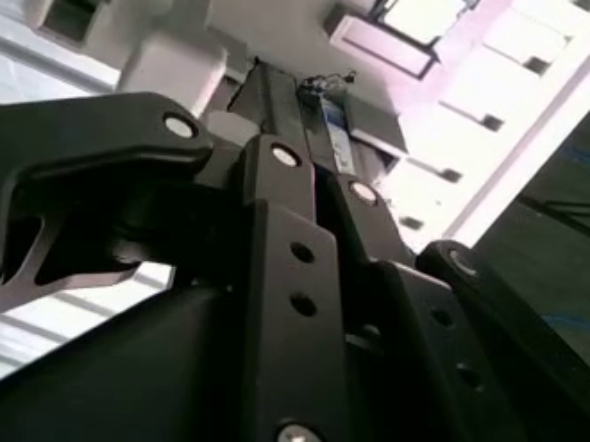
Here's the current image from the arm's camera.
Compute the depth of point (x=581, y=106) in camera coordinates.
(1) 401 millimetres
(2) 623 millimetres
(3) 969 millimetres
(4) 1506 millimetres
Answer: 1
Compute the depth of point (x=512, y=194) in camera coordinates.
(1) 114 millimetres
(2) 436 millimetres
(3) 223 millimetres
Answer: 2
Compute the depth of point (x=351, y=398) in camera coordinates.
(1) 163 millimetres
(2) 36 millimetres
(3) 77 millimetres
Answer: 3
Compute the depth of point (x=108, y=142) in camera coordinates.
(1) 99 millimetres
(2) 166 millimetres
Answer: 1
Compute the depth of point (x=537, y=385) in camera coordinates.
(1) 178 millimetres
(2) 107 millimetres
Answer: 2
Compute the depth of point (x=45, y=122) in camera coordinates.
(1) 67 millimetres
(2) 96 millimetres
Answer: 2
